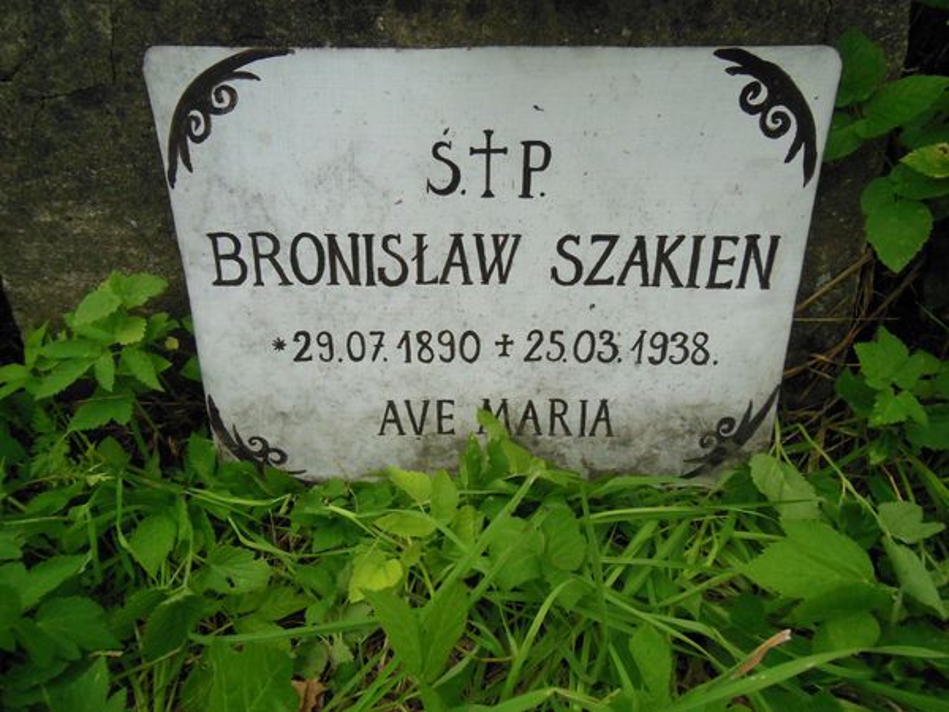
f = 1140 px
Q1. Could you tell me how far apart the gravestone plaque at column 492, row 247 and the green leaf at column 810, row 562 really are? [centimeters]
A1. 25.2

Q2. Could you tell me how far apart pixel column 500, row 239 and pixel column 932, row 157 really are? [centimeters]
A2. 25.0

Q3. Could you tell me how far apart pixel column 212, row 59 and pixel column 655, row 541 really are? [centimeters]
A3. 38.5

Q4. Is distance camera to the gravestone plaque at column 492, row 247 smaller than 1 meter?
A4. yes

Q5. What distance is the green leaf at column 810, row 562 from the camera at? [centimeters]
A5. 60.9

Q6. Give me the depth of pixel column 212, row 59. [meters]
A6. 0.635

